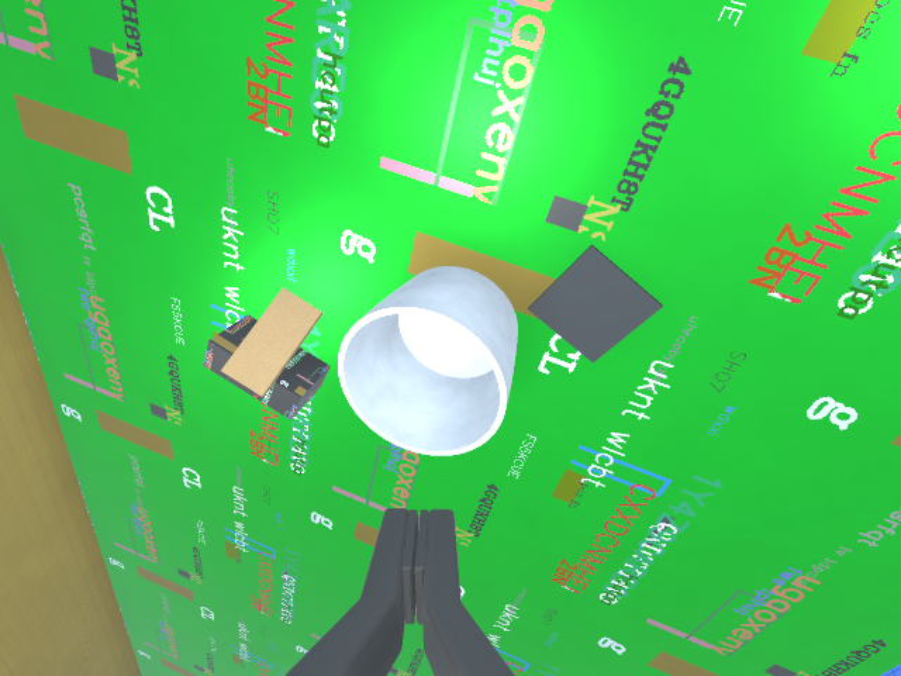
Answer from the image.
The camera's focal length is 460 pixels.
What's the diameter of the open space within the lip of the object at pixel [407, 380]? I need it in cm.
11.0 cm
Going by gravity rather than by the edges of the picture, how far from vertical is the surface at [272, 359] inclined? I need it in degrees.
44°
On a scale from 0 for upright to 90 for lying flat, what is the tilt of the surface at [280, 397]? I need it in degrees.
90°
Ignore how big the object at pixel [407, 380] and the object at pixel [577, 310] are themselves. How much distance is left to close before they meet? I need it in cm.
1.1 cm
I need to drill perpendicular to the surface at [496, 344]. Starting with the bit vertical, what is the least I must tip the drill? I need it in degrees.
88°
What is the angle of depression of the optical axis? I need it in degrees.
57°
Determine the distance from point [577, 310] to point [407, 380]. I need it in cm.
14.8 cm
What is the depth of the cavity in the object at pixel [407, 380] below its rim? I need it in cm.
8.6 cm
